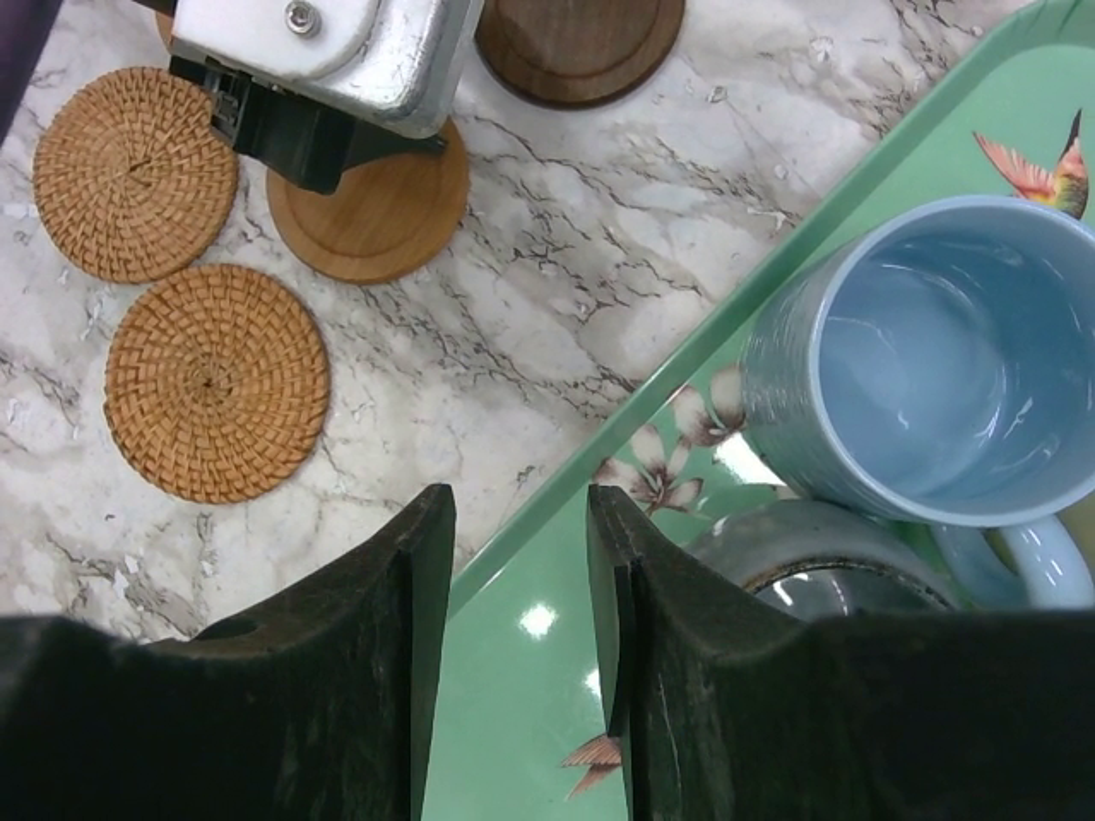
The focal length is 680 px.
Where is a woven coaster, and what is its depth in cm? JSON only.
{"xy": [218, 383], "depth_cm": 29.9}
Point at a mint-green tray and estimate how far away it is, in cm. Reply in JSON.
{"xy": [519, 705], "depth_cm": 28.3}
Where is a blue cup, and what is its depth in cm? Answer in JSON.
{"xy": [917, 372], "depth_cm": 26.0}
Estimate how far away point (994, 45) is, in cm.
25.3
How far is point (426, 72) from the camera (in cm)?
11.9
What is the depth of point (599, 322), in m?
0.28
